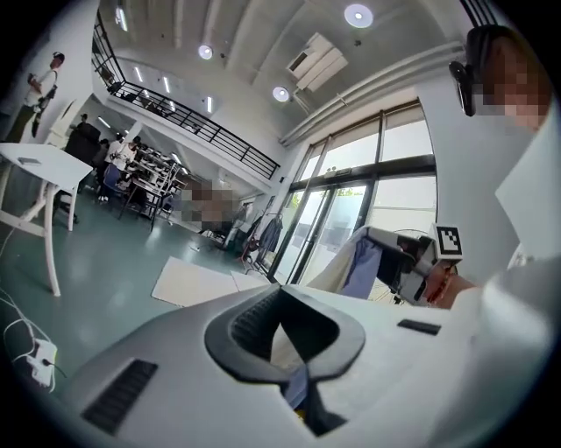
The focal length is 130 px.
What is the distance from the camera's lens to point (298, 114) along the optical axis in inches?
164.48

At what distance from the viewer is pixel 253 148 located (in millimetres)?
4402

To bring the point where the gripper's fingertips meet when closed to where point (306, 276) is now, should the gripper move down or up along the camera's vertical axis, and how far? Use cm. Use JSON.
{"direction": "down", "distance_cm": 89.0}

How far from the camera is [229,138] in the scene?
12.837 ft

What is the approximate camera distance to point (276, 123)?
463.8cm

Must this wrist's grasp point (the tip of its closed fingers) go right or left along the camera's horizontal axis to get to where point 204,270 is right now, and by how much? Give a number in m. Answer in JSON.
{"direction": "left", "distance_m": 1.149}

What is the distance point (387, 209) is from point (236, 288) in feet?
8.00

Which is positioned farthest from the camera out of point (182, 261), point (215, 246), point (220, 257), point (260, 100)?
point (260, 100)

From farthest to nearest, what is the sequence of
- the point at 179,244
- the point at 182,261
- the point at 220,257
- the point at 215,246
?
1. the point at 215,246
2. the point at 220,257
3. the point at 179,244
4. the point at 182,261

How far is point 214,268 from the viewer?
6.868 feet

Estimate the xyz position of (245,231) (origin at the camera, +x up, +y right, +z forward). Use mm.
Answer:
(-297, -972, 3830)

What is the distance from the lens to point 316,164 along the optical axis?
333.9 centimetres

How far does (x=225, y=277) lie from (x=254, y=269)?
1.19 metres

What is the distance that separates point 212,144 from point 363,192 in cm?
426.2

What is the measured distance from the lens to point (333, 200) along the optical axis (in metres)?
2.41

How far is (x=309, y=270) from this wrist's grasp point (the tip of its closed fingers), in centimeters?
223.7

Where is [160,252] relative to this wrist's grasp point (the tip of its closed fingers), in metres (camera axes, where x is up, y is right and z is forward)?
(-0.401, -1.726, 1.412)

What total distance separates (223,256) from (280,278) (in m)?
1.42

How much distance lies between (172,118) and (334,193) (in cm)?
550.5

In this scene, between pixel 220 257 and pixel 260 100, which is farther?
pixel 260 100

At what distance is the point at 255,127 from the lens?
435.8 centimetres

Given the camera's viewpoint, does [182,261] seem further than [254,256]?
No

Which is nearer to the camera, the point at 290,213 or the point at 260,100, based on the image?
the point at 290,213

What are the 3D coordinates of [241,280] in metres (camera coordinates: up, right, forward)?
(-1.032, -0.648, 2.142)

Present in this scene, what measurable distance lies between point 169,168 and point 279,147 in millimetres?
4045

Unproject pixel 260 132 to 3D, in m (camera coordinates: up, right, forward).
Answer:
(3.426, -0.689, 4.489)

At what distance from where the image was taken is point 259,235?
3017mm
